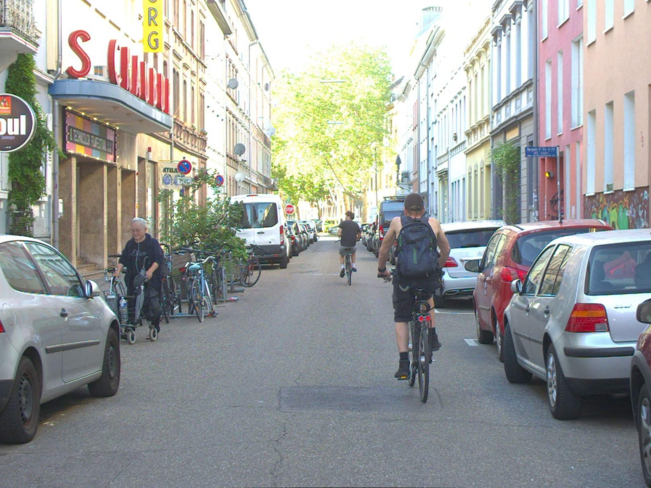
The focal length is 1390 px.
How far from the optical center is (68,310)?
10.6 m

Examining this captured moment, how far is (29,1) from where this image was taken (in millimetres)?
23450

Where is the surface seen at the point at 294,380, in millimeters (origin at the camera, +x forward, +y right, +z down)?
(13541, -302, 1313)

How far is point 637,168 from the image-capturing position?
26427 millimetres

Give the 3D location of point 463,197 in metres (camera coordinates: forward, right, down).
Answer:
(69.60, 6.91, -2.33)

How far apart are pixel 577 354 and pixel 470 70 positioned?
56692mm

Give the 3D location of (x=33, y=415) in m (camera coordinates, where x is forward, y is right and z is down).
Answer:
(9.76, -2.04, 1.19)

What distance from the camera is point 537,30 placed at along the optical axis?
138ft

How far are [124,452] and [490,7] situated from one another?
49.1 metres

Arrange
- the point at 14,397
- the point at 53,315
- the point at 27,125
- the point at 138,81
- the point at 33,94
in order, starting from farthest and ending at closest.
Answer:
the point at 138,81, the point at 33,94, the point at 27,125, the point at 53,315, the point at 14,397

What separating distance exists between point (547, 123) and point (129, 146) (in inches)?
457

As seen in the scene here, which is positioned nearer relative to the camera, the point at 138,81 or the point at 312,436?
the point at 312,436

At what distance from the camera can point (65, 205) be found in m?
30.2

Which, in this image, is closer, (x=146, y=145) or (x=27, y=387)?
(x=27, y=387)

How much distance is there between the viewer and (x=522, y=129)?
149 feet

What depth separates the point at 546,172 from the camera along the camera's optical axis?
127ft

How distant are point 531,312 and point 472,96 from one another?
5329cm

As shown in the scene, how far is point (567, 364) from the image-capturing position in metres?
10.6

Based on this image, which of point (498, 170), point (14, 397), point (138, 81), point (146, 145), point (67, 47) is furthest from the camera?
point (498, 170)

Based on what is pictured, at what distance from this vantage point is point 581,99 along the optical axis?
3399cm

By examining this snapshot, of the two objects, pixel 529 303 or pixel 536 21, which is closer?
pixel 529 303

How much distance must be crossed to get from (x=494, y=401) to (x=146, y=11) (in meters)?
31.0

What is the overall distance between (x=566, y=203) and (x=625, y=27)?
1073 centimetres
